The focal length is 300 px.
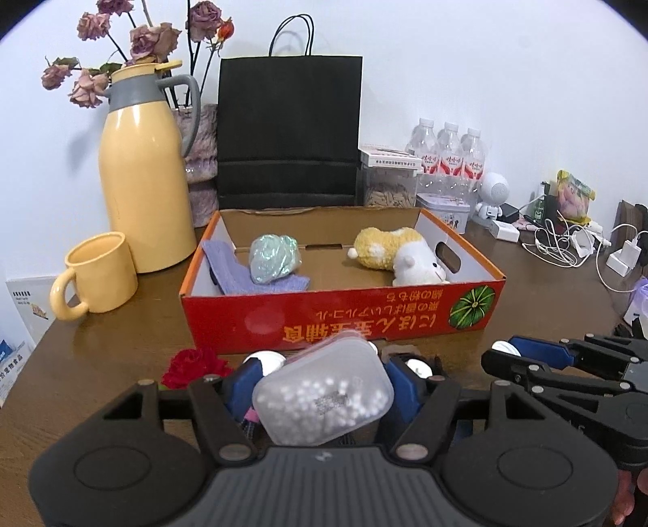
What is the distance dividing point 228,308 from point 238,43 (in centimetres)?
56.5

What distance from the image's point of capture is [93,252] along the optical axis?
33.8cm

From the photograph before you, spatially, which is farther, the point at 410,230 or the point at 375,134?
the point at 375,134

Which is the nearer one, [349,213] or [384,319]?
[384,319]

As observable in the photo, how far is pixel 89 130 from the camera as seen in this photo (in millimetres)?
477

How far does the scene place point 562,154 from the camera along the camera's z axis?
601 millimetres

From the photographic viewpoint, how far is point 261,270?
357 millimetres

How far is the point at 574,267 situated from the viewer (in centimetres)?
50.1

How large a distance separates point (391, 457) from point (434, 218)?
43.1 centimetres

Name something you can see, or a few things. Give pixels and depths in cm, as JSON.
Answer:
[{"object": "translucent plastic bottle", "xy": [324, 399], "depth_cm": 11.2}, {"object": "yellow thermos", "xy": [142, 170], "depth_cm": 32.9}, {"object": "open red cardboard box", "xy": [344, 320], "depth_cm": 27.6}, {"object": "purple cloth", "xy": [243, 268], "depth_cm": 40.1}, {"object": "black paper bag", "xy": [290, 130], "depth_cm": 47.1}, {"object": "red fabric rose", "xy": [195, 365], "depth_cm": 22.4}]

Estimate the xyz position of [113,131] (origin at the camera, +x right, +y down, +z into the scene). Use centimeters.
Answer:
(-28.8, -21.9, 29.1)

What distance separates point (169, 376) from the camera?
8.68 inches

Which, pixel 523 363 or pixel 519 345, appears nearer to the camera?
pixel 523 363

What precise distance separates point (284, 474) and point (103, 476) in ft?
0.132

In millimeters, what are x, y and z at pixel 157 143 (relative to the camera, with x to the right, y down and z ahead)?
(-228, -204, 329)

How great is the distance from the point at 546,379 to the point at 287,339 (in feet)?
0.712

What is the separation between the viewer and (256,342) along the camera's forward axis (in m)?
0.275

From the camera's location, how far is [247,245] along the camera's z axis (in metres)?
0.456
